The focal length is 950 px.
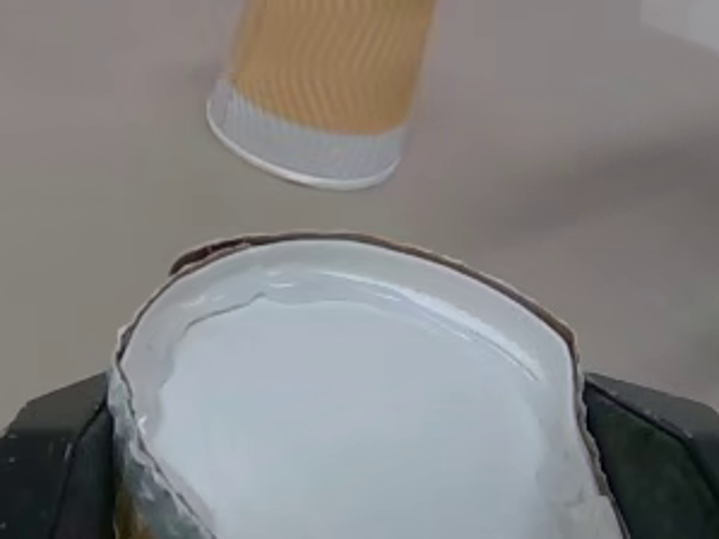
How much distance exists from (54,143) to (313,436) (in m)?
0.24

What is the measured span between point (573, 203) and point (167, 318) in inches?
11.30

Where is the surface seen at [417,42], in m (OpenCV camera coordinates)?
(0.018, -0.075, 0.326)

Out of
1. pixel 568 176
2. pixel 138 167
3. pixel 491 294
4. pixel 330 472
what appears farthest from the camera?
pixel 568 176

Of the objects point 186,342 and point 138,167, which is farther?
point 138,167

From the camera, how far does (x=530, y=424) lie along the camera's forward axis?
0.10m

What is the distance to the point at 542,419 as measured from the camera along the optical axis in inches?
4.03

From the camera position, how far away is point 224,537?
7.5 cm

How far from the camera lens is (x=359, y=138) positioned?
1.077ft

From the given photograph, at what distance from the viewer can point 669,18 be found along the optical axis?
0.59 metres

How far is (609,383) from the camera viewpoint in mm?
105

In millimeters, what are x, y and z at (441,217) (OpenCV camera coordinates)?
(27, -17, 334)

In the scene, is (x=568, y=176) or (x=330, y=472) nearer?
(x=330, y=472)

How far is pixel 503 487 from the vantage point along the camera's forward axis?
0.303 feet

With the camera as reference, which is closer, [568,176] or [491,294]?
[491,294]

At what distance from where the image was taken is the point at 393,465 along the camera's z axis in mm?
92

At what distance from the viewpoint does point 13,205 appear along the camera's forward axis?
27.0 centimetres

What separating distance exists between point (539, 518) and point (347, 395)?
0.076 feet

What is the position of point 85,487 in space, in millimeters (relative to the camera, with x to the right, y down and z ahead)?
(-23, 18, 76)

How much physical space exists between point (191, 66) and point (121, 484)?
30.9 centimetres

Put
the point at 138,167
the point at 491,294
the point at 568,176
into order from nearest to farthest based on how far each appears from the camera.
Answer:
the point at 491,294 < the point at 138,167 < the point at 568,176

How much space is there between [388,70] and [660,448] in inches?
9.83

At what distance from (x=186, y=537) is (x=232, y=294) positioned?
0.130 ft
